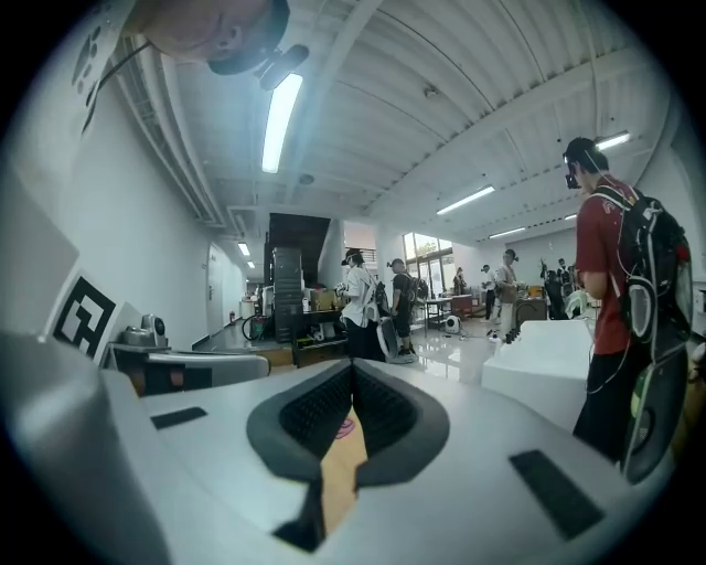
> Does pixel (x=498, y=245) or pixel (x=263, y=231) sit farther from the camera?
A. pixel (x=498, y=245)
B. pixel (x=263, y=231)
A.
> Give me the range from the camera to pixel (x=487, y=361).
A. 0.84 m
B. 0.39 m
A.
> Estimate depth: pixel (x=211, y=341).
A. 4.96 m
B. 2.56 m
B.
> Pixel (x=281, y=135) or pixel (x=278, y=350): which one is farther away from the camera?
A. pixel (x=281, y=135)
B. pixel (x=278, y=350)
B.
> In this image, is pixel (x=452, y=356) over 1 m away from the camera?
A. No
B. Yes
B.
